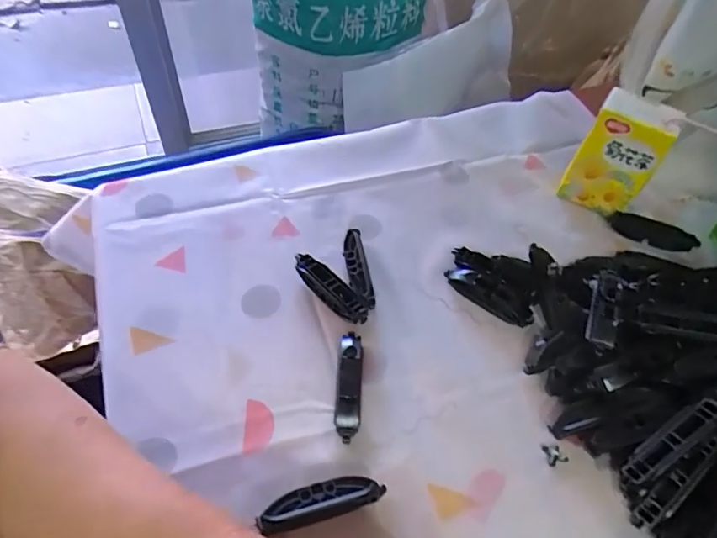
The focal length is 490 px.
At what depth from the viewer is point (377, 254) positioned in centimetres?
44.8

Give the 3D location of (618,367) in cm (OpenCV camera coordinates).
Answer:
(18.0, 6.9, 33.9)

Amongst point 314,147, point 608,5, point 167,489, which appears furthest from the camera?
point 608,5

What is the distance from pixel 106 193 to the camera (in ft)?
1.50

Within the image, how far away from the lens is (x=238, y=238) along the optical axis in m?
0.44

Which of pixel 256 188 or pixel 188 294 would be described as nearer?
pixel 188 294

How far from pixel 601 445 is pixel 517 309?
0.390ft

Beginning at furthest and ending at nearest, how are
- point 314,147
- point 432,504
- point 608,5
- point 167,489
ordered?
point 608,5, point 314,147, point 432,504, point 167,489

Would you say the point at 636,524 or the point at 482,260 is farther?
the point at 482,260

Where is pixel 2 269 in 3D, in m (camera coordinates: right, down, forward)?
(-0.481, 0.001, 0.661)

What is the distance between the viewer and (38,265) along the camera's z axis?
692mm

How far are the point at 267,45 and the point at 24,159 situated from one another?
0.95 metres

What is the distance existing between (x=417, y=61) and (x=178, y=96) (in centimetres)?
67.2

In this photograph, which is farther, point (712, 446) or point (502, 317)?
point (502, 317)

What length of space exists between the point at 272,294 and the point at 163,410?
12.2cm

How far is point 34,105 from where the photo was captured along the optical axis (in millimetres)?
1360

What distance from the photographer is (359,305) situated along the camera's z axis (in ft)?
1.29

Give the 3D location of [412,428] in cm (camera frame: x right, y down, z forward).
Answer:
(3.9, 11.4, 34.9)

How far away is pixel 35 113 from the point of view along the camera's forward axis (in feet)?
4.49

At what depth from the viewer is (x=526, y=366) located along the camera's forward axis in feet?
1.26

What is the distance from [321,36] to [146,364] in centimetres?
70.0

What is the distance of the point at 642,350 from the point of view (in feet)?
1.15

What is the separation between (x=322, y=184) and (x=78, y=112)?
3.927 feet
